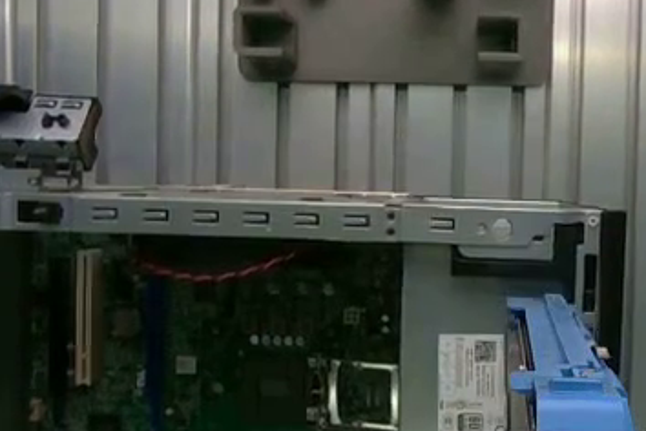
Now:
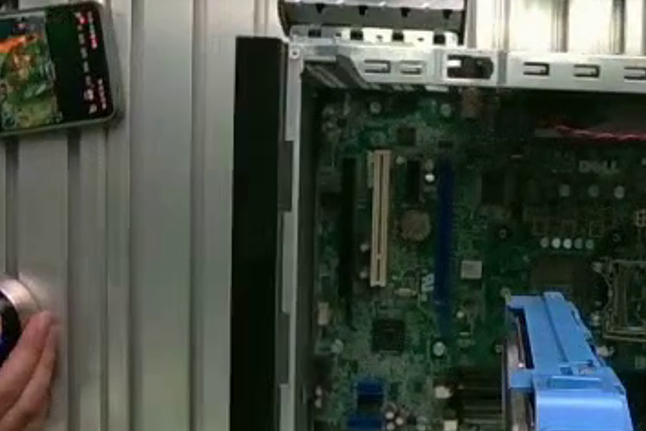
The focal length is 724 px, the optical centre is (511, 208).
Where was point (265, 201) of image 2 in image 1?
out of view
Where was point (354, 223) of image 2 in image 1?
[67, 321]
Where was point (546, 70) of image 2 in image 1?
[115, 214]
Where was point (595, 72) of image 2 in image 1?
[164, 215]
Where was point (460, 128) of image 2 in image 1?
hidden
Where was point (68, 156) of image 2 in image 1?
out of view
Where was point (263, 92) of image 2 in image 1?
out of view
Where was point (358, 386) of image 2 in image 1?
out of view
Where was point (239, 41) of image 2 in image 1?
out of view
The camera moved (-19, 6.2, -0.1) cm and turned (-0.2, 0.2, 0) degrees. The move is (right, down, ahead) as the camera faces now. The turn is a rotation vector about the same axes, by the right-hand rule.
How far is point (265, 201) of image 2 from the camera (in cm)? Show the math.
Same point in image 1: out of view, so can't triangulate
Depth by eye ≈ 31.0 cm
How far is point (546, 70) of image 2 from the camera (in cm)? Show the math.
Same point in image 1: (115, 214)
Lens distortion: small
Corrected for the turn = (115, 214) rotated by (0.2, -0.2, 0) degrees = (112, 211)
Parallax in x = 112 - 546 = -434 px
Pixels from centre = 112 - 511 = -399 px
Depth = (focal length × move right - pixels from centre × move ahead) / parallax = (724 × (-19) - (-399) × (-0.1)) / (-434) = (-13756 - 39.9) / (-434) = -13795.9 / (-434) = 31.8 cm
